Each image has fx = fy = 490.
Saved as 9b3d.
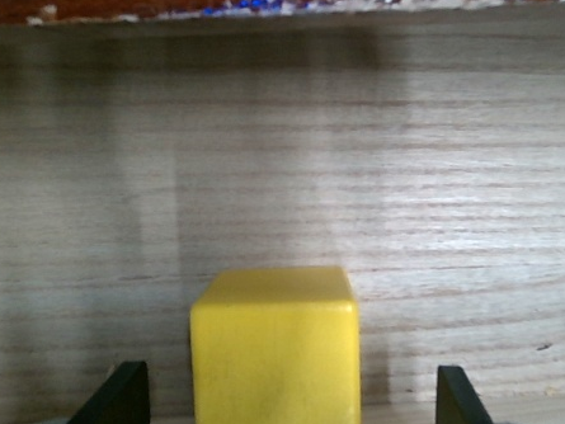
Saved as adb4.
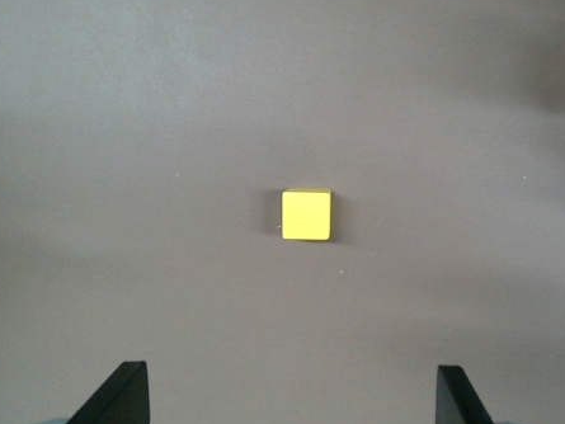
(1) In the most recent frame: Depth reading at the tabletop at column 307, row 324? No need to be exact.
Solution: 59 cm
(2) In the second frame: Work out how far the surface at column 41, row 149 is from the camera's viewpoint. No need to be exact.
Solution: 60 cm
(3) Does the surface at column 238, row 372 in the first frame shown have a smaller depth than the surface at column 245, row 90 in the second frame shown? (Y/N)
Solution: Y
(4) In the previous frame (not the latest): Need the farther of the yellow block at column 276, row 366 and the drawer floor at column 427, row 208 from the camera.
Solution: the drawer floor
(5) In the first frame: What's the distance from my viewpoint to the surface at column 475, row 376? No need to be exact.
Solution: 20 cm
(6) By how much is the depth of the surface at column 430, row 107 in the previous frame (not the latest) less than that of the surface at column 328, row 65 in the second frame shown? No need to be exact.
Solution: 35 cm
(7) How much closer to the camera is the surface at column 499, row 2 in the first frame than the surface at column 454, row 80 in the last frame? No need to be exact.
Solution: 42 cm
